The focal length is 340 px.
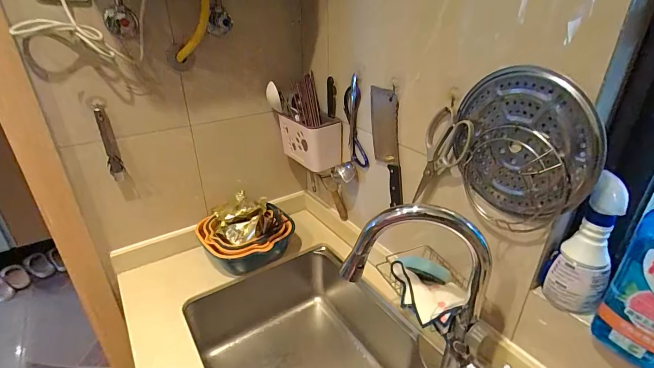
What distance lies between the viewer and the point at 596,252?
19.40 inches

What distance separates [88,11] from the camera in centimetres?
67.9

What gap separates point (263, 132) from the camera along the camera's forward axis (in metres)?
1.049

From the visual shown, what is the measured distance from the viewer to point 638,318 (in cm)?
42.9

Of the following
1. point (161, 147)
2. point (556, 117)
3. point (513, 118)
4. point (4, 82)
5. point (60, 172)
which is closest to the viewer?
point (556, 117)

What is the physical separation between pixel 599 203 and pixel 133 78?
36.15 inches

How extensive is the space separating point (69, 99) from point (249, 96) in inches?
16.79

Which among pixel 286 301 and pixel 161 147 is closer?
pixel 161 147

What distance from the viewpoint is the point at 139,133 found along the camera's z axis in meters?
0.837

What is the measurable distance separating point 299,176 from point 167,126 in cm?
42.8

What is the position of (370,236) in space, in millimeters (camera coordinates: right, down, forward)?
(72, 86, 556)

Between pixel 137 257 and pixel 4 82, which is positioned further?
pixel 137 257

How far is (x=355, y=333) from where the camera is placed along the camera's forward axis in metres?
0.947

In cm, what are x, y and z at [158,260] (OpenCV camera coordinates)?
(-47.0, 21.2, 94.5)

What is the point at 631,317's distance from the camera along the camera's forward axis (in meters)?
0.435

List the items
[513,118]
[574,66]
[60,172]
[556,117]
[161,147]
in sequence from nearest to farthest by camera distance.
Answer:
1. [556,117]
2. [513,118]
3. [60,172]
4. [161,147]
5. [574,66]

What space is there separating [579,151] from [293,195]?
83.4cm

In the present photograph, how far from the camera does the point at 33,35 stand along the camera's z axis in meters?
0.654

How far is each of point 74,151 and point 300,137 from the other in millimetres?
520

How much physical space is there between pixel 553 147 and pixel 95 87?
884 mm

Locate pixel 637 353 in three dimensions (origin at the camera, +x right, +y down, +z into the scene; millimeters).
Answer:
(400, 219, 438)

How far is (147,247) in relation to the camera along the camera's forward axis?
3.073 ft

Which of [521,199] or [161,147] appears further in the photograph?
[161,147]
